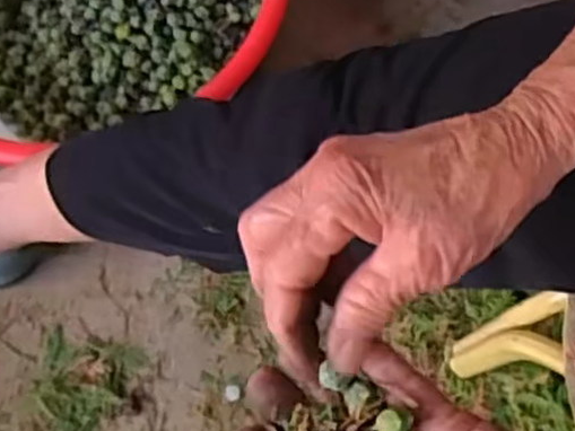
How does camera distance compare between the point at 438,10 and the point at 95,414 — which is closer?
the point at 95,414

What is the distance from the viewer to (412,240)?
0.907 feet

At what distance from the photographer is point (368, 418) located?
1.042ft

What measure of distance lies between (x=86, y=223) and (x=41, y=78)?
0.230 m

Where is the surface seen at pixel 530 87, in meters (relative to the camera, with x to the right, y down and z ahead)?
(0.095, -0.050, 0.291)

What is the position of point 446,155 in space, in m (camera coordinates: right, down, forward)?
(0.058, -0.022, 0.278)

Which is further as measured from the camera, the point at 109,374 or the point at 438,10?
the point at 438,10

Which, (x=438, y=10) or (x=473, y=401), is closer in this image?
(x=473, y=401)

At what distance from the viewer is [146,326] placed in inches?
29.43

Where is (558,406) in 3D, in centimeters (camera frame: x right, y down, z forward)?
(21.3, 15.1, 60.5)

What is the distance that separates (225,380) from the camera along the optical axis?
72.0 centimetres

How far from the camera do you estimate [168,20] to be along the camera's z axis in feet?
2.574

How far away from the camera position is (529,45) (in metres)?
0.442

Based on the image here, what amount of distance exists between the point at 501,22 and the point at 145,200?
0.967 feet

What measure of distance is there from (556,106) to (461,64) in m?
0.182

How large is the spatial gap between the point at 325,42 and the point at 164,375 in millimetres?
358

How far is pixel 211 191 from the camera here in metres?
0.551

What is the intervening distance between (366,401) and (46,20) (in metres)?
0.624

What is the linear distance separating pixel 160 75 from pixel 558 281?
1.555 ft

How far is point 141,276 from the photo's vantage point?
0.759 meters

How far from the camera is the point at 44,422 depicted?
0.727 m
